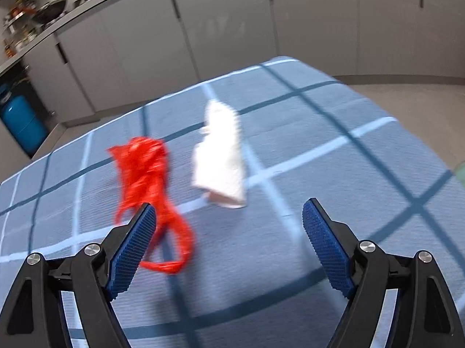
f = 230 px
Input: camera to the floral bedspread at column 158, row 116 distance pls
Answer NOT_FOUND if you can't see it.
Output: NOT_FOUND
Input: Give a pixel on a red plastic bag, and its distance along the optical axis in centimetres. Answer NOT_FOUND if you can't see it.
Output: column 148, row 182, 19.7cm
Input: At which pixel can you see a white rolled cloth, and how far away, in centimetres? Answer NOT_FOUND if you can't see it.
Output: column 221, row 156, 19.3cm
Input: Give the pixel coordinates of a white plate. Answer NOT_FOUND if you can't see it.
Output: NOT_FOUND
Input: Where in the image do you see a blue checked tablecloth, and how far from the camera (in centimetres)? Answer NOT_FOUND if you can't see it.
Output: column 303, row 131, 23.6cm
